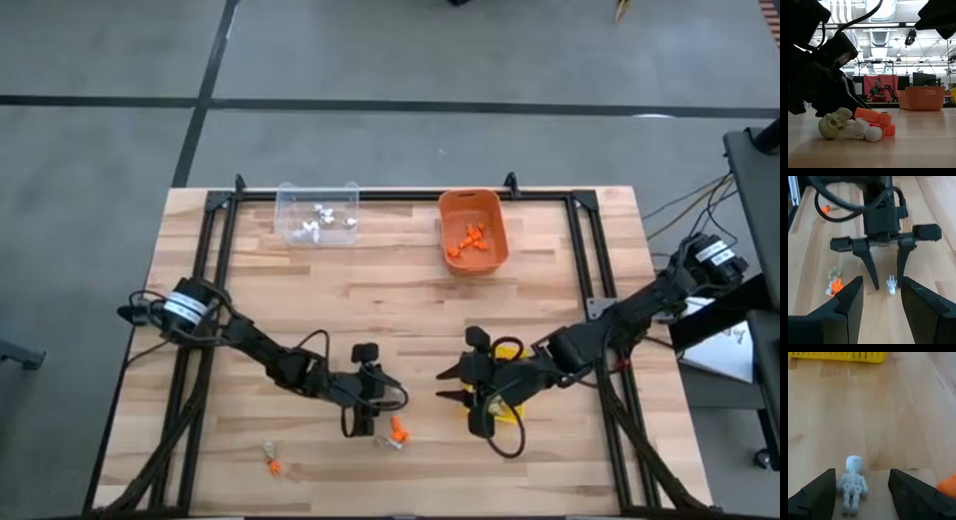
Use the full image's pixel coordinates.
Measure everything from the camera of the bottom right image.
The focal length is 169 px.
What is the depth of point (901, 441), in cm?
12.9
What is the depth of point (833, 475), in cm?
9.7
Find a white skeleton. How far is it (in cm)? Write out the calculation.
Position in the image: (852, 485)
Endpoints: (846, 459), (857, 514)
Span in pixels = √((857 - 846)² + (514 - 459)²) = 56 px
Actual span ≈ 3.5 cm
Depth = focal length × actual span / span in pixels = 169 × 3.5 / 56 = 10.6 cm
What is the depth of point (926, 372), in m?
0.185
